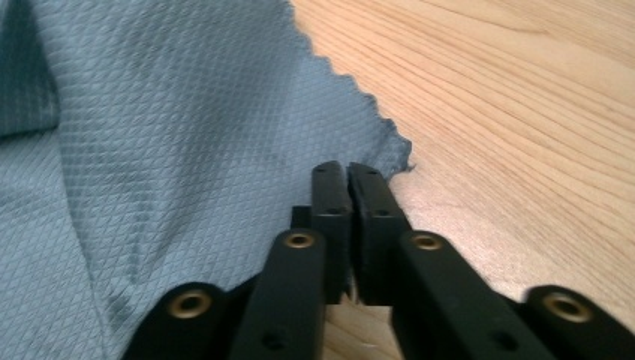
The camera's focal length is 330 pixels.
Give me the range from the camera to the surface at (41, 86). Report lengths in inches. Estimated at 4.1 in.
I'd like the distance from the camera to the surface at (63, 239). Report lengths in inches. Around 3.7 in.
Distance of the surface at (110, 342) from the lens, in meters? Around 0.084 m.
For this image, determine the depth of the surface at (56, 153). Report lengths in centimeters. Close to 10.2 cm.
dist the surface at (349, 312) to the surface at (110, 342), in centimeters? Looks like 6.6 cm.
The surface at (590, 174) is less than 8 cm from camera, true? No
